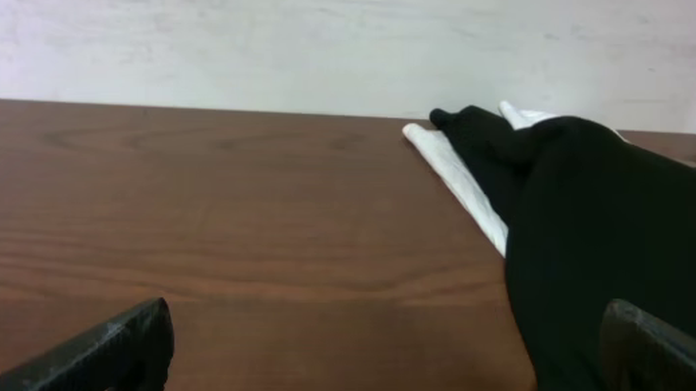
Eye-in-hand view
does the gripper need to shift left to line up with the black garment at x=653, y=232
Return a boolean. false
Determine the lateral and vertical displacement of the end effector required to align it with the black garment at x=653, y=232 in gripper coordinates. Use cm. 23.1 centimetres to the right and 12.7 centimetres down
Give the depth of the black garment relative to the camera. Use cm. 37.2 centimetres
